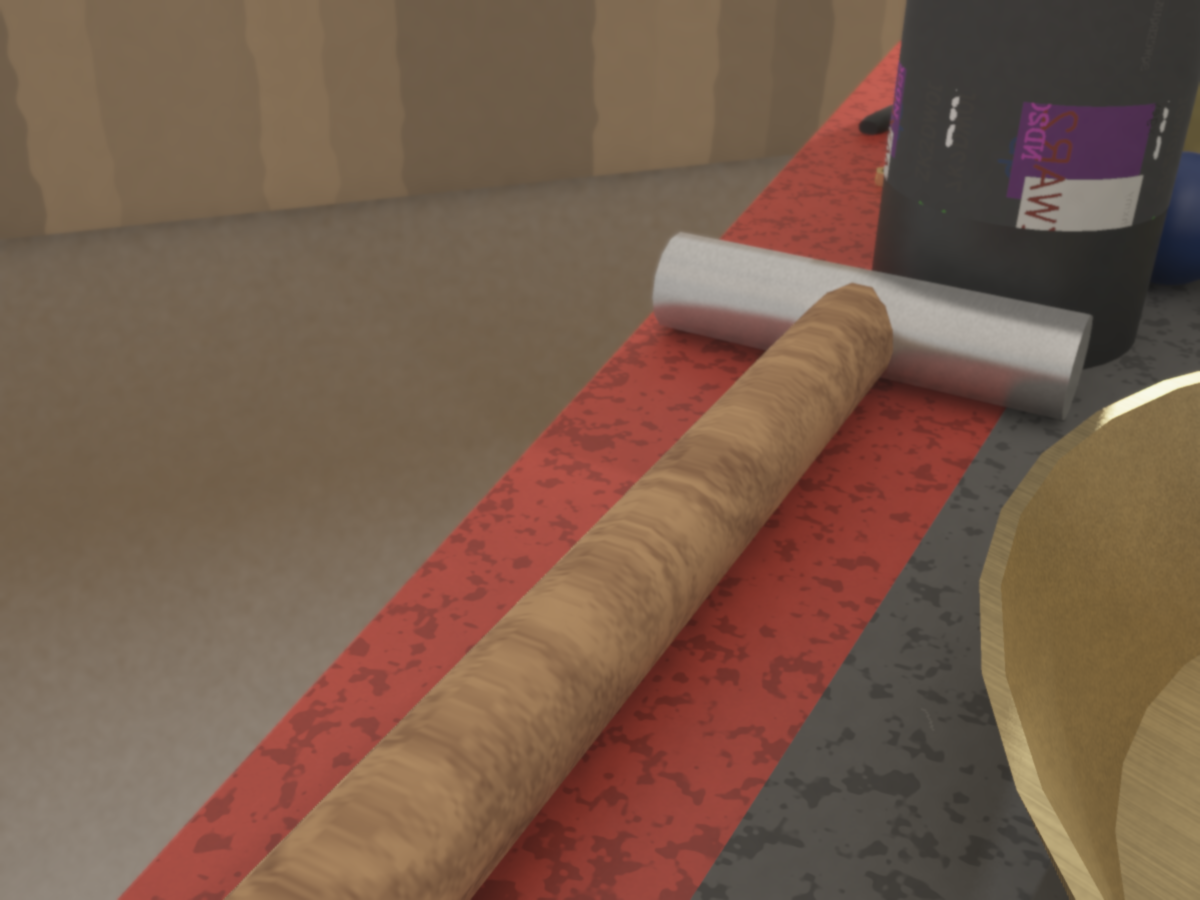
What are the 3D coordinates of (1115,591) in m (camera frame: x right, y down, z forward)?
(0.089, 0.024, 0.222)

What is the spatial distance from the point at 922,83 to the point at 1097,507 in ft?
0.490

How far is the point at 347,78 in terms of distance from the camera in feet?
10.102

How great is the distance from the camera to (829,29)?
11.400ft

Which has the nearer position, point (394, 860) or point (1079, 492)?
point (394, 860)

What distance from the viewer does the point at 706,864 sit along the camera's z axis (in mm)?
199

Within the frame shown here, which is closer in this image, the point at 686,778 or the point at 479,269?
the point at 686,778

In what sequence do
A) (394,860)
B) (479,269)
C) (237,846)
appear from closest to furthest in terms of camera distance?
(394,860), (237,846), (479,269)

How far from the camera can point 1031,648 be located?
0.620ft

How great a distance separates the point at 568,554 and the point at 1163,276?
24.6 cm

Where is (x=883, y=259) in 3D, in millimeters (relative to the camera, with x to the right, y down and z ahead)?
(80, -53, 362)

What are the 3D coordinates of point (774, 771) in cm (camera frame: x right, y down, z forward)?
(2.9, 5.4, 21.5)

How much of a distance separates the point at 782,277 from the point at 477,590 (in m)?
0.129

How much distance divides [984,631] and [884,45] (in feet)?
11.956

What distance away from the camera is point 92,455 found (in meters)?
2.143

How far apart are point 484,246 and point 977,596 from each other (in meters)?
2.791

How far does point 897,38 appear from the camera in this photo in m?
3.563

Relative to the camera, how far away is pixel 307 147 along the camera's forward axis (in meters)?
3.124

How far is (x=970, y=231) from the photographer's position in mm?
332

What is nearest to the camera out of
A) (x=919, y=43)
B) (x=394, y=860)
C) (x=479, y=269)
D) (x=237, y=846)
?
(x=394, y=860)

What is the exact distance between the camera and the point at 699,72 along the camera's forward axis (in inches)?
133.81

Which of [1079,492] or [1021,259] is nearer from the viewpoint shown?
[1079,492]

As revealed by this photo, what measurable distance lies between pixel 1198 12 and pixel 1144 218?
0.167 ft
